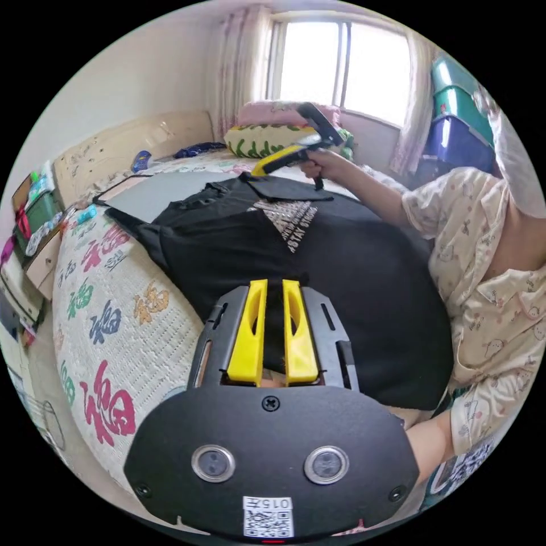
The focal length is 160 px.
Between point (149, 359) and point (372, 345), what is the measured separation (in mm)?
363

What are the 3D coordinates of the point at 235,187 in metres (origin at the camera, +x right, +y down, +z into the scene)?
(-0.173, -0.403, 0.633)

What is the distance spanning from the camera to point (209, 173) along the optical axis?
0.85 meters

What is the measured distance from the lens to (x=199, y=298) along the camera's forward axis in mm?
261

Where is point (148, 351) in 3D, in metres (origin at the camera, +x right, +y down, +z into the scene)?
(-0.209, 0.120, 0.198)

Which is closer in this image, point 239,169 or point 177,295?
point 177,295

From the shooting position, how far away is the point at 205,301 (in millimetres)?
258

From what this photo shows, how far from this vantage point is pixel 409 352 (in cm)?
20.5

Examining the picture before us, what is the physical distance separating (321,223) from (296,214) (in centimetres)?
8.7

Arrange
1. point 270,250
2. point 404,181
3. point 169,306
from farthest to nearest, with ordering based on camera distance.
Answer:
point 404,181, point 270,250, point 169,306

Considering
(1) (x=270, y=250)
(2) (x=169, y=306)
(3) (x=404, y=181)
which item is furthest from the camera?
(3) (x=404, y=181)

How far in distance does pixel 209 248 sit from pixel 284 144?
1392 mm

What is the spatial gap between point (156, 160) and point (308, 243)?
2708mm

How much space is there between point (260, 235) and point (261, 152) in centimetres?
144.9

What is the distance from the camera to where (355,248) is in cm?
37.0

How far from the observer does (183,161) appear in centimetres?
138.7

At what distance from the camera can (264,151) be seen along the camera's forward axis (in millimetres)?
1248

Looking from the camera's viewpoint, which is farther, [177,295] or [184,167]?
[184,167]

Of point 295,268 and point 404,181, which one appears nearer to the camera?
point 295,268

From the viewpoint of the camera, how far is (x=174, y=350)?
0.21 metres

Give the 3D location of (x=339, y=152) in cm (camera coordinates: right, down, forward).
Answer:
(54.8, -105.8, 102.8)

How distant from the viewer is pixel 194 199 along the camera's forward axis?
513 millimetres

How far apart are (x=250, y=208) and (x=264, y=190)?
192 millimetres
